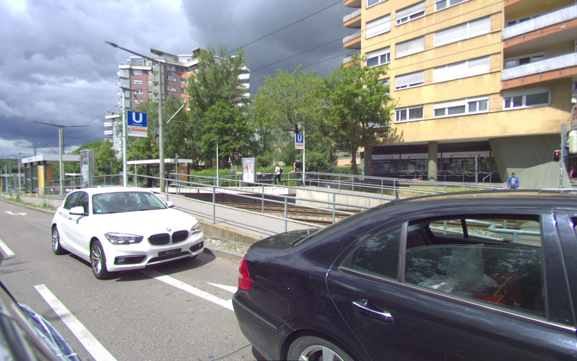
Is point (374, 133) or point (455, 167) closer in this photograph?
point (374, 133)

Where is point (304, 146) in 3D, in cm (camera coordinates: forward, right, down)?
(1939, 134, -206)

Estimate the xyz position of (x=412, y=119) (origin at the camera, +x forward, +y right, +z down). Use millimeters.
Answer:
(25975, 11124, -5067)

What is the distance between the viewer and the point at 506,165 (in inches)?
867

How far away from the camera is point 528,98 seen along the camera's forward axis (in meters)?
20.2

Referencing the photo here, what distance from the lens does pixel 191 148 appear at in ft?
172

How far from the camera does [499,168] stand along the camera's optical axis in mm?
24855

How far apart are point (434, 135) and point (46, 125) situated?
46.5 metres

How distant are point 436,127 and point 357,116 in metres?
6.82

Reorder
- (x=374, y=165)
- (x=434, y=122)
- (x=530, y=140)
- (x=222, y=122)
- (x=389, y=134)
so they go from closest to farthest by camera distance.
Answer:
(x=530, y=140), (x=434, y=122), (x=389, y=134), (x=374, y=165), (x=222, y=122)

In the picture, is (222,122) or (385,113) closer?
(385,113)

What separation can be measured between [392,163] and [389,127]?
5088mm

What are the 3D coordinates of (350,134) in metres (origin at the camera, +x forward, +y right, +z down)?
(24.75, 5.49, -3.62)

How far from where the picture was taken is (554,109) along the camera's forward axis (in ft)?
62.9

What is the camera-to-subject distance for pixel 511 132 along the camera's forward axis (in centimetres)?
2075

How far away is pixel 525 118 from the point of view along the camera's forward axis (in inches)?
796

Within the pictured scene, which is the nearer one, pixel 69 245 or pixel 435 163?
pixel 69 245

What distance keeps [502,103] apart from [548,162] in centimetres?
489

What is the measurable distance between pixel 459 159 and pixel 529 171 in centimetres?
589

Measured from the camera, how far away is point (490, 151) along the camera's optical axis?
24999 mm

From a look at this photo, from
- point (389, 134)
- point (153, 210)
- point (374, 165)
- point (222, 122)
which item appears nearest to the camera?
point (153, 210)

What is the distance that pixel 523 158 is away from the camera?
69.9ft

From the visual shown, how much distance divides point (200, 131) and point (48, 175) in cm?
3367
